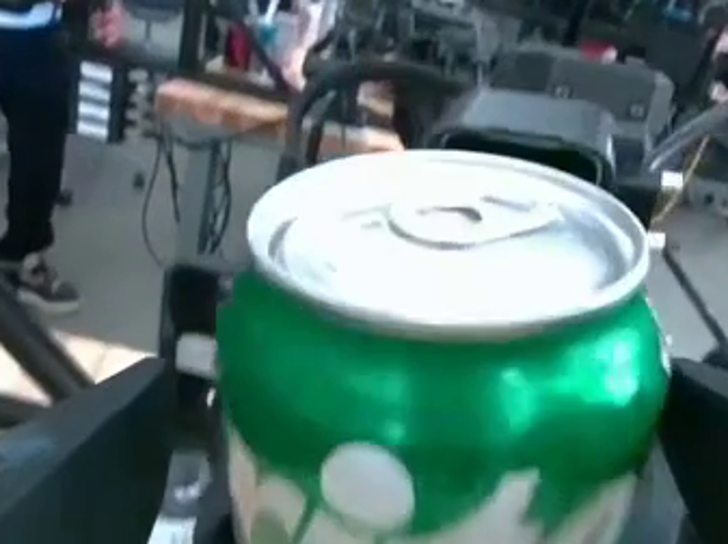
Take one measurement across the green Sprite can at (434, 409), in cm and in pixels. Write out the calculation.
True size: about 5.7 cm
Edge pixels: (221, 409), (662, 409)
Apparent size = 662 - 221 = 441 px
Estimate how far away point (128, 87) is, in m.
1.51
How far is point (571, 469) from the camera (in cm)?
8.3
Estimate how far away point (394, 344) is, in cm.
8.1
